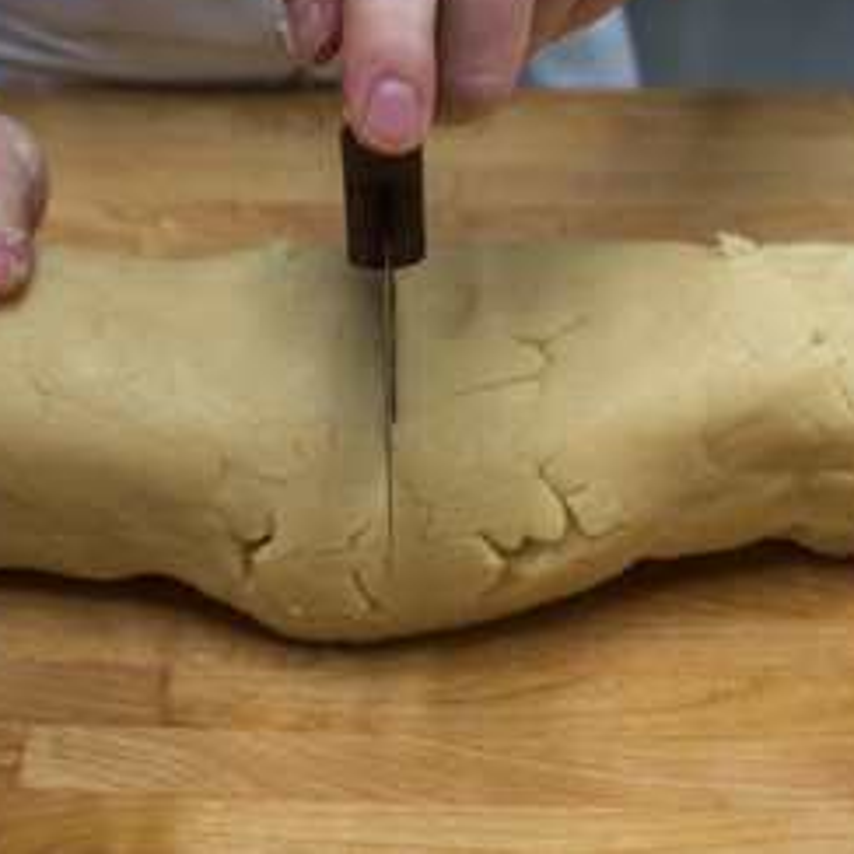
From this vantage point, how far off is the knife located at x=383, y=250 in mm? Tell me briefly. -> The camera sees the knife located at x=383, y=250 at a depth of 508 mm.
